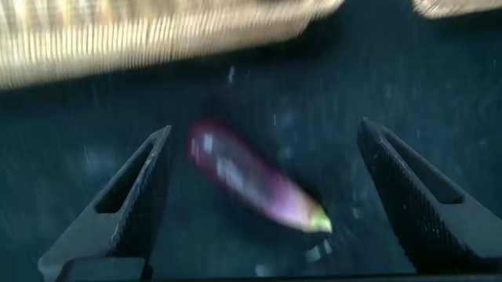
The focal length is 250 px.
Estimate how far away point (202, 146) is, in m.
0.199
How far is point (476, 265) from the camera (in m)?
0.061
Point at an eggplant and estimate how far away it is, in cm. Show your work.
Pixel: (220, 153)
Edge pixels: (244, 201), (271, 166)
Size in pixels = √((271 - 244)² + (201 - 166)²) = 44 px
Real size ≈ 3.7 cm
Distance from the camera = focal length × real size / size in pixels = 250 × 3.7 / 44 = 21.0 cm
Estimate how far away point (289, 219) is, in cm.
23.1
